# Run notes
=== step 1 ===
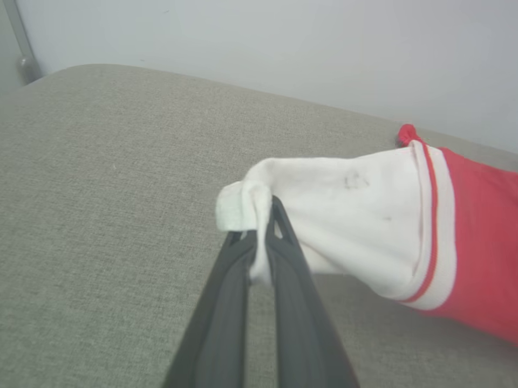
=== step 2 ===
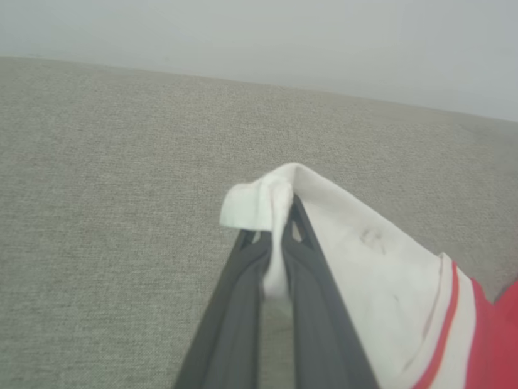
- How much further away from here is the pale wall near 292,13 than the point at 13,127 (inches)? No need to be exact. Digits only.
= 9
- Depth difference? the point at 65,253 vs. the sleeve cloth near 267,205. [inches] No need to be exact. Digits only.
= 4
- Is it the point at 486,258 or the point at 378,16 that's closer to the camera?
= point at 486,258
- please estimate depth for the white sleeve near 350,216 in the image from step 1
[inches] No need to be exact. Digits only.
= 5
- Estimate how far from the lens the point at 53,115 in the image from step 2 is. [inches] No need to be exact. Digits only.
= 11
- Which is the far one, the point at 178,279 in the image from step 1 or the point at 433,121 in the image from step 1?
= point at 433,121 in the image from step 1
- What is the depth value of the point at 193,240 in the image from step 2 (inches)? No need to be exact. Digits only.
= 8
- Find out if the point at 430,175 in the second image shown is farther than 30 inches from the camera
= No.
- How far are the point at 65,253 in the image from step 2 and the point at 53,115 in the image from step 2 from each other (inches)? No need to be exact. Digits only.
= 6
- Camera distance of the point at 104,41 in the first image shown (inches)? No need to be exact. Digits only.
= 23
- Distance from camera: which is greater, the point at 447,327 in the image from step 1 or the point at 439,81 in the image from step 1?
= point at 439,81 in the image from step 1
